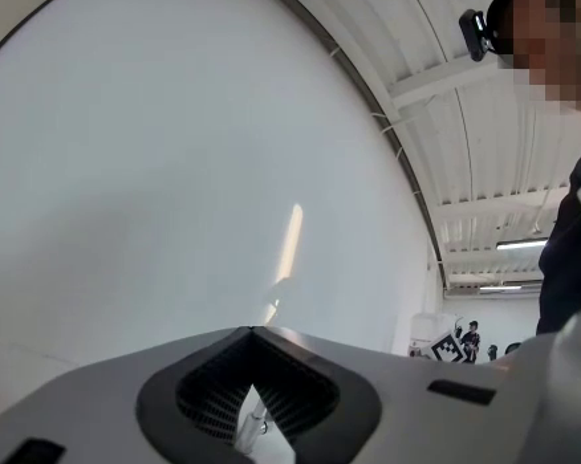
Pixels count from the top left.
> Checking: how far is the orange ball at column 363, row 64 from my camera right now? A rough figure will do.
can't see any orange ball
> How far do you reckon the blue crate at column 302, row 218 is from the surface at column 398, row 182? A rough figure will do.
no blue crate in this image
